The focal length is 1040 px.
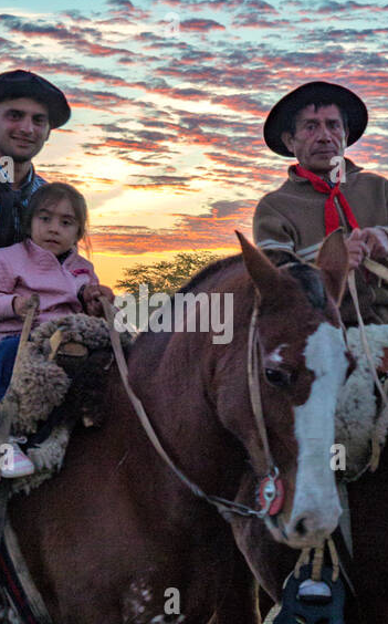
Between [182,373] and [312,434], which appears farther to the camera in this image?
[182,373]

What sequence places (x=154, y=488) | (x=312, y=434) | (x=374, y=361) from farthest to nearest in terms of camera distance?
(x=374, y=361) > (x=154, y=488) > (x=312, y=434)

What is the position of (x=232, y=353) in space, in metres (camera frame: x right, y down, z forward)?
(0.13, 0.14, 3.57)

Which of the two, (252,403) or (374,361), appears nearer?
(252,403)

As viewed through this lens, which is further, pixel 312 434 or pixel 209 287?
pixel 209 287

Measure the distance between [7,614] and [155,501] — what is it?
0.86 m

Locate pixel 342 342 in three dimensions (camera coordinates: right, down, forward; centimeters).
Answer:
(47, 10, 334)

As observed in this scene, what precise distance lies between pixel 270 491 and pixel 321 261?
35.7 inches

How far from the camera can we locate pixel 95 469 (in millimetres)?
3953

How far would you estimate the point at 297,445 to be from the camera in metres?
3.21

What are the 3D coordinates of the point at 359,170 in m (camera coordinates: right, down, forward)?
(0.86, -0.73, 5.44)

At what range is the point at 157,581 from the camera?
3.72 metres

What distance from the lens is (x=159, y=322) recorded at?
162 inches

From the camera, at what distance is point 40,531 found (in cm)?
399

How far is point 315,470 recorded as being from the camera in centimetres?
316

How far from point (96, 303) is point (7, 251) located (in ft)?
1.42

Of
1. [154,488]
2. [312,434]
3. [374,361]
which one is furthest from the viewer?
[374,361]

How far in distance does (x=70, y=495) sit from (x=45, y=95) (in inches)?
77.2

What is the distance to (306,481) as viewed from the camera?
3.14 m

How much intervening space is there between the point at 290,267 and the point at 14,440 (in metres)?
1.30

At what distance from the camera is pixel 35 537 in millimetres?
3999

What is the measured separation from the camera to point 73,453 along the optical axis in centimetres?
403

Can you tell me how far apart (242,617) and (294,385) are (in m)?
2.23
